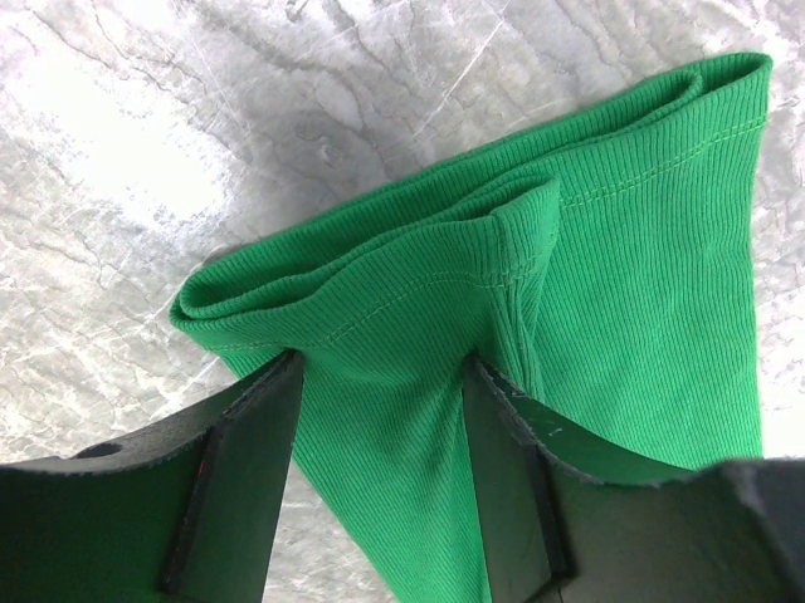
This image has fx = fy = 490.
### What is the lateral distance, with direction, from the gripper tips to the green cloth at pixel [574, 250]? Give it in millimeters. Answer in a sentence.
The sideways correction needed to align the end effector with the green cloth at pixel [574, 250] is 61 millimeters to the right.

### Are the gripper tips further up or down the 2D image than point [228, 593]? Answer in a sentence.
In the 2D image, the gripper tips appear further up.

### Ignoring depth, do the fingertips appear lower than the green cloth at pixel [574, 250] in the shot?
Yes.

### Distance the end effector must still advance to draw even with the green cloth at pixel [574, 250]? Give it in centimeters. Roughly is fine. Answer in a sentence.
The approach-axis offset between the TCP and the green cloth at pixel [574, 250] is 3 centimeters.

